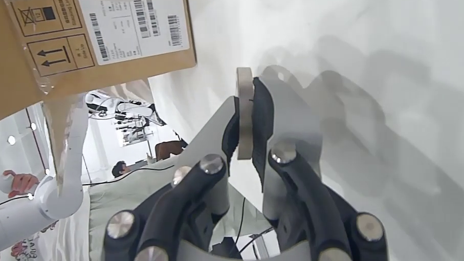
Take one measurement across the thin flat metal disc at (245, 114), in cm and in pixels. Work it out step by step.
Actual span ≈ 4.6 cm
Opposite edges: (245, 67), (246, 159)
Span in the image = sqrt((246 - 245)^2 + (159 - 67)^2) = 92 px
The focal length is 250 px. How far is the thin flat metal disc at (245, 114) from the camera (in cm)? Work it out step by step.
Distance = focal length * actual span / span in the image = 250 * 4.6 / 92 = 12.5 cm
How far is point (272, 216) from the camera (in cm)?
9.4
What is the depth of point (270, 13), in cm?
14.5
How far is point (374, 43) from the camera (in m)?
0.09
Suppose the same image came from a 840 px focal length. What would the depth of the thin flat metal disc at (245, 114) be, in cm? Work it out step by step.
Distance = focal length * actual span / span in the image = 840 * 4.6 / 92 = 42.0 cm
